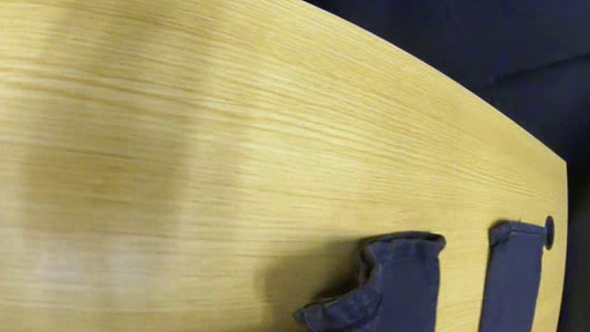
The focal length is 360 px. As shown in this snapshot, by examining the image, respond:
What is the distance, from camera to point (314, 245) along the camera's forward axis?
0.199 m

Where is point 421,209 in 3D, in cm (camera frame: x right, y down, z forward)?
(9.6, 3.7, 25.3)

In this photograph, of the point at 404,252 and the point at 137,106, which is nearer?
the point at 137,106

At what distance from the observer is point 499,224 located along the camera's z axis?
317 millimetres

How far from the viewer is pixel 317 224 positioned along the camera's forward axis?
201mm

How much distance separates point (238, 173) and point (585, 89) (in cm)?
73.6

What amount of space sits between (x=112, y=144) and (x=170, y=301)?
0.087m

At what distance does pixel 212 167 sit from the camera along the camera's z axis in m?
0.172

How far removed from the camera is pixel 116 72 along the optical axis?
15.1 cm

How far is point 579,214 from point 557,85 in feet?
1.008

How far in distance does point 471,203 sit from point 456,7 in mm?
500

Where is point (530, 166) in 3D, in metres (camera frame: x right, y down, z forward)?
(0.315, -0.008, 0.400)

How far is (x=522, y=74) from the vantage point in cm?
60.2

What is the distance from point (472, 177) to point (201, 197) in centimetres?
25.2

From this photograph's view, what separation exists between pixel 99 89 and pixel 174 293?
0.377 ft

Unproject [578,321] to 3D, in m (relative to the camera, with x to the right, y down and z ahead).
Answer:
(0.503, 0.309, 0.424)

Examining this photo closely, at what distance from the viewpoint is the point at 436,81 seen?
0.290 meters

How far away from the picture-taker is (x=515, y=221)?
32.5cm

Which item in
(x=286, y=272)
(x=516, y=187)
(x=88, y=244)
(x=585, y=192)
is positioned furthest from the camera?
(x=585, y=192)

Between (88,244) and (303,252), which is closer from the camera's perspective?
(88,244)

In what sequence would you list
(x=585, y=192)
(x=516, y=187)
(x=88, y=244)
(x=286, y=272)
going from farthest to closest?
(x=585, y=192), (x=516, y=187), (x=286, y=272), (x=88, y=244)

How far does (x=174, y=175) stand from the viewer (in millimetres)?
162
